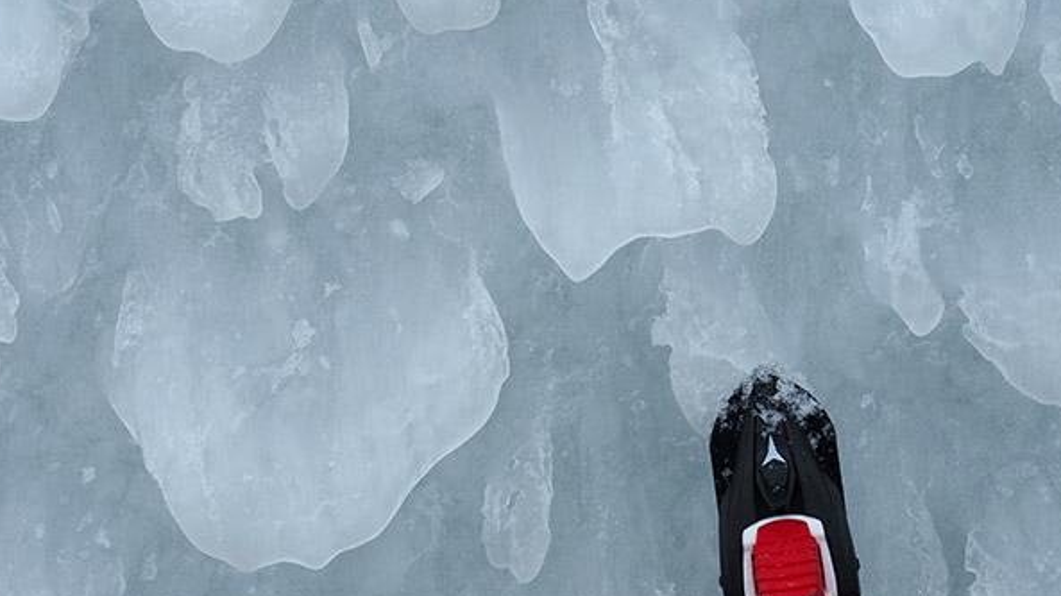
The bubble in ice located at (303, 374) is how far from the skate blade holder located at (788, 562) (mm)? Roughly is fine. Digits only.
176
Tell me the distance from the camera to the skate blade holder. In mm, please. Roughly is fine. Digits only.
524
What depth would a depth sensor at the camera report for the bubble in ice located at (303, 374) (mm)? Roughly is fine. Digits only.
511
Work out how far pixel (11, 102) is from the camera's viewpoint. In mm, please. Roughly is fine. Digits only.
515
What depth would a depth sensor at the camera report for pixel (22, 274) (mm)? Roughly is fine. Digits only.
520
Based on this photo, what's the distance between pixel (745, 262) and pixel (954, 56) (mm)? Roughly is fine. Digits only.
97
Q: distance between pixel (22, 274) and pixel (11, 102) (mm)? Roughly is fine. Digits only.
57
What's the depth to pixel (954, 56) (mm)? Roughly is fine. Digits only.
514
